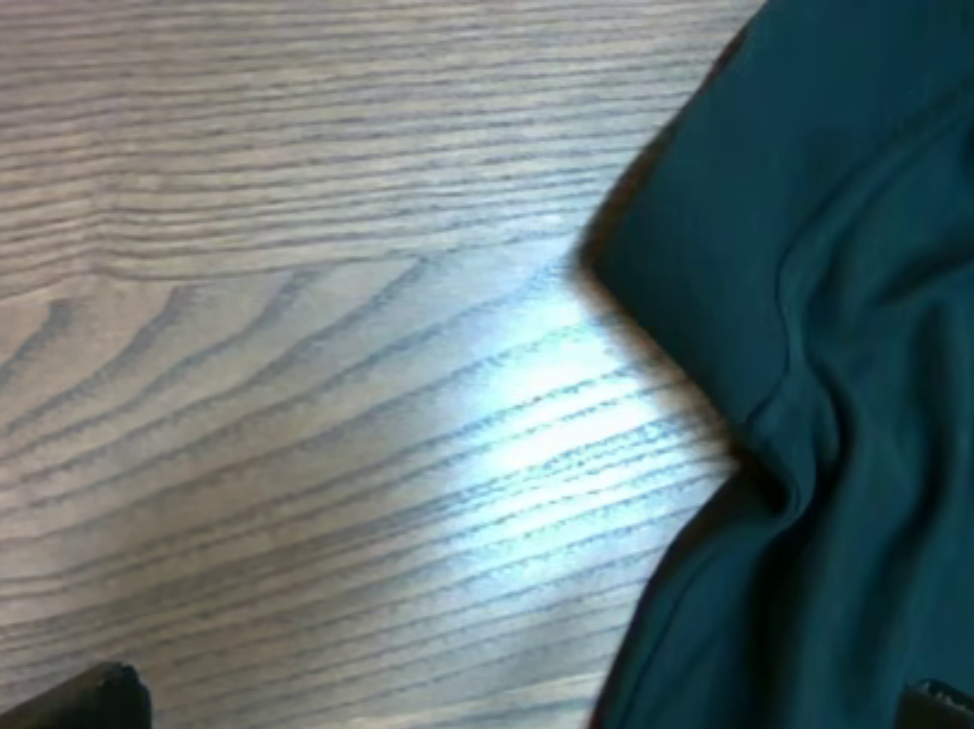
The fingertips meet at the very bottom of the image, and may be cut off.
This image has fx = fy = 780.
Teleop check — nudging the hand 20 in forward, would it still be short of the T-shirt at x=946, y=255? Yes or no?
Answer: no
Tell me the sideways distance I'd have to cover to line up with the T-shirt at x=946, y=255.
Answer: 126 mm to the right
